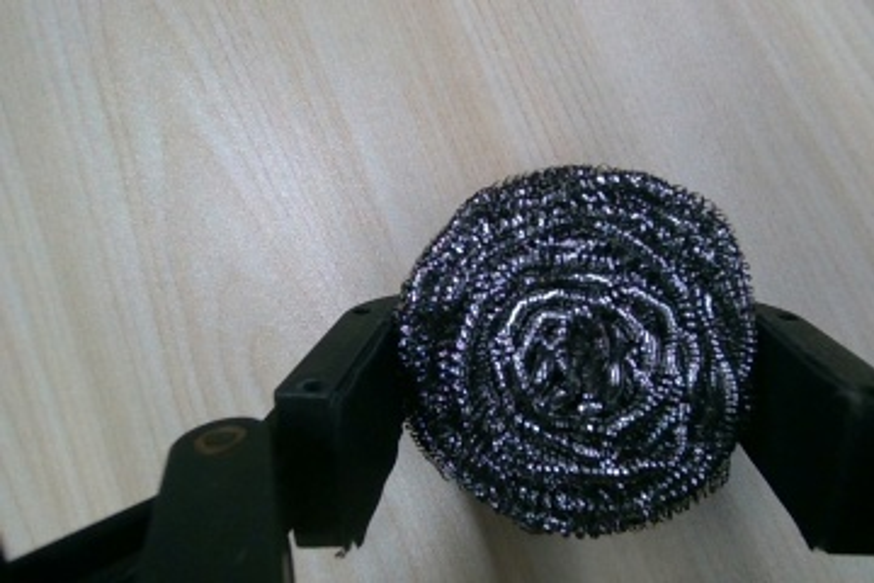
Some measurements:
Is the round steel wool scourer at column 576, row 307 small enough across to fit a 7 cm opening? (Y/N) Y
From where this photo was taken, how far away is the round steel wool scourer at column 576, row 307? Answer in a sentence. The round steel wool scourer at column 576, row 307 appears at a camera distance of 7.1 cm.
